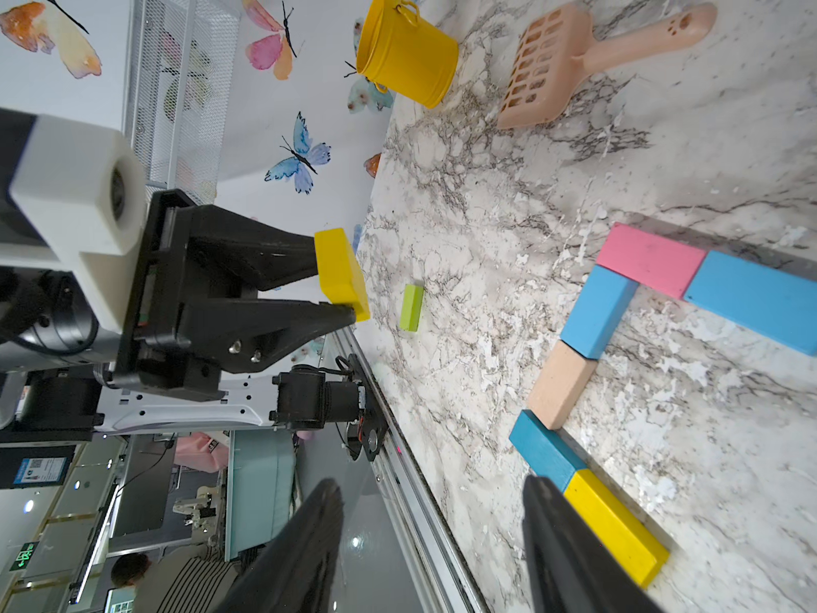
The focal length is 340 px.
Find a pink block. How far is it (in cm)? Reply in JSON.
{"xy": [661, 262], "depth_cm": 20.8}
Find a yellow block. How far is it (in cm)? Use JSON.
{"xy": [623, 535], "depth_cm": 20.7}
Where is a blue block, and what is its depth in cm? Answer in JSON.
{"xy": [794, 309], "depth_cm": 15.8}
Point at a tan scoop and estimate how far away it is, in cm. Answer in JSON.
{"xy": [559, 54], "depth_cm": 28.8}
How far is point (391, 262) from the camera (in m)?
0.58
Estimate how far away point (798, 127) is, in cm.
17.5
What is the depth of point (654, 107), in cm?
23.8
